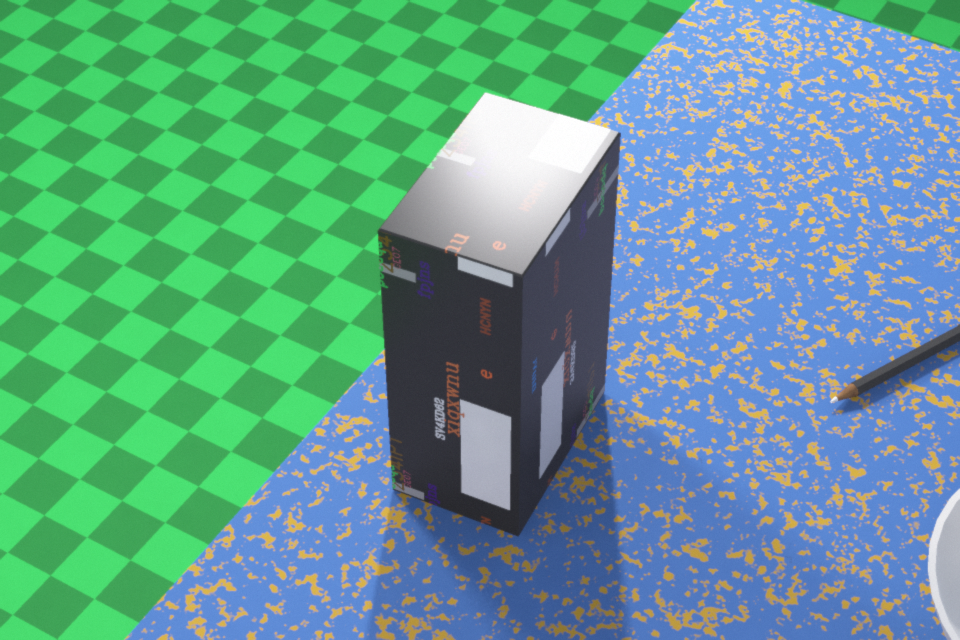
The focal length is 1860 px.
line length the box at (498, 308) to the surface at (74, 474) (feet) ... 3.3
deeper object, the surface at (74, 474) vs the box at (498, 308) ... surface at (74, 474)
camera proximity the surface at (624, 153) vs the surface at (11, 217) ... surface at (624, 153)
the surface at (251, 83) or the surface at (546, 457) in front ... surface at (546, 457)
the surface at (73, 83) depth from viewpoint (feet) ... 6.8
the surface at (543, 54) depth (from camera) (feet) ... 6.9
